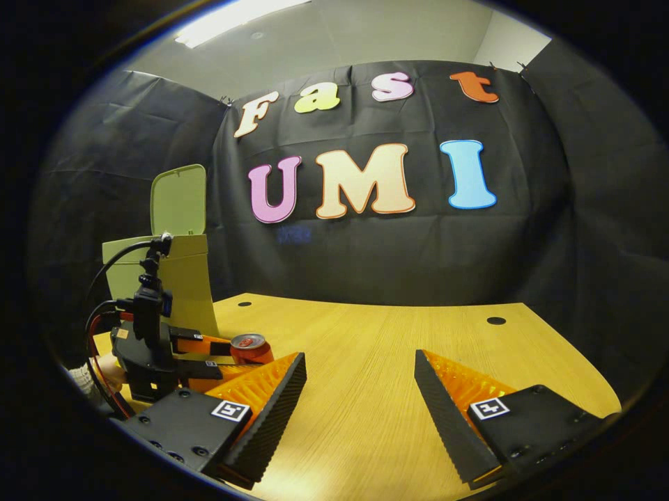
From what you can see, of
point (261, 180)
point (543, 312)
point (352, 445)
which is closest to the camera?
point (352, 445)

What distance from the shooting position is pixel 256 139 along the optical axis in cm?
100.6

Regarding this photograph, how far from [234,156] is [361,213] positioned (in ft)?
2.730

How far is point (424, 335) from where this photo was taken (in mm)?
458

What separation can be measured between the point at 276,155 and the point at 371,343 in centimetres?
92.3

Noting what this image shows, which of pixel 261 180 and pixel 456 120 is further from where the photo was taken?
pixel 261 180

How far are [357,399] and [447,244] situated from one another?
578 mm

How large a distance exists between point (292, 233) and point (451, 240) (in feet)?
1.902

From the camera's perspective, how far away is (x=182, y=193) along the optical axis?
1.474 feet

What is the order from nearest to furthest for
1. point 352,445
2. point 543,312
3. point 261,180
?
point 352,445 < point 543,312 < point 261,180

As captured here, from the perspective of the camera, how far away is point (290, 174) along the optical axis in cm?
88.7

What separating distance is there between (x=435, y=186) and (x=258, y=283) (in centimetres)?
83.7

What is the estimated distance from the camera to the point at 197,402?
0.060m

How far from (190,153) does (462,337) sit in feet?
5.131

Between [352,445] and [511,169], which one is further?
[511,169]

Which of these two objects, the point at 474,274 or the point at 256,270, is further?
the point at 256,270

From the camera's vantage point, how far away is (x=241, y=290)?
104.4 centimetres

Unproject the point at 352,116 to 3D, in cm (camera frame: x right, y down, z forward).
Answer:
(5.7, -62.7, 79.0)

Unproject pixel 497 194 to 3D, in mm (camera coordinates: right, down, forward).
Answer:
(514, -225, 586)

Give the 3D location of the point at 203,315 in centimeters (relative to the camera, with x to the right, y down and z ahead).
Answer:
(-27.0, 13.9, 39.4)

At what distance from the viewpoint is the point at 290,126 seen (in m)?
0.914

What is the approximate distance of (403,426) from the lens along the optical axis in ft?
0.625

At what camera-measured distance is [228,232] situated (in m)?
1.071
